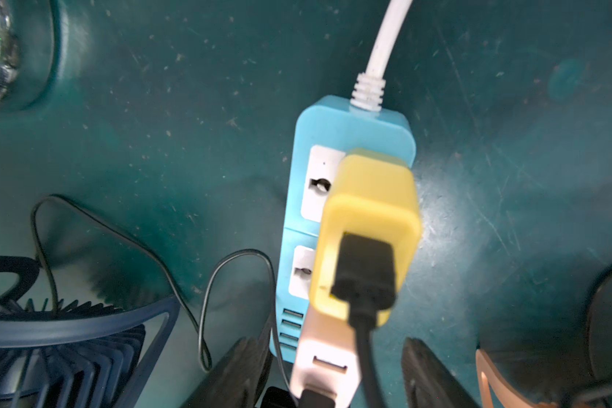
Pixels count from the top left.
Question for the scene: gripper goes 2 cm ahead in its facing direction — is the light-blue power strip at (334, 125) still beyond it? Write 1 for yes and 0 for no.

1

Compute the distance along the gripper's forward axis from the finger tips to the navy desk fan at (57, 376). Use cm. Tell me briefly.

2.9 cm.

distance camera the yellow adapter at (371, 207)
Use cm. Tell me briefly.

6.5 cm.

